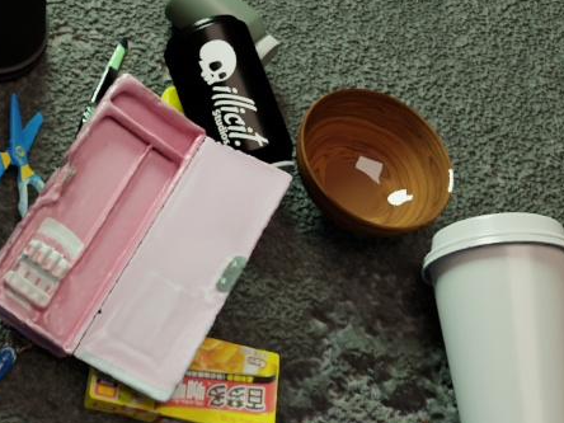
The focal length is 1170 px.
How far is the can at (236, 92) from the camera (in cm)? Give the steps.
Edge pixels: (225, 14), (285, 170)
Real size across the line of sight ≈ 14.8 cm
Apparent size = √((285 - 225)² + (170 - 14)²) = 167 px
Depth = focal length × real size / apparent size = 1170 × 14.8 / 167 = 103.7 cm
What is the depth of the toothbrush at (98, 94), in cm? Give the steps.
Edge pixels: (126, 37), (76, 137)
Real size across the line of sight ≈ 10.1 cm
Apparent size = √((126 - 76)² + (137 - 37)²) = 112 px
Depth = focal length × real size / apparent size = 1170 × 10.1 / 112 = 105.5 cm
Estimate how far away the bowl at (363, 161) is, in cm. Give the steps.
Edge pixels: (296, 161), (451, 161)
Real size across the line of sight ≈ 14.0 cm
Apparent size = 451 - 296 = 155 px
Depth = focal length × real size / apparent size = 1170 × 14.0 / 155 = 105.7 cm
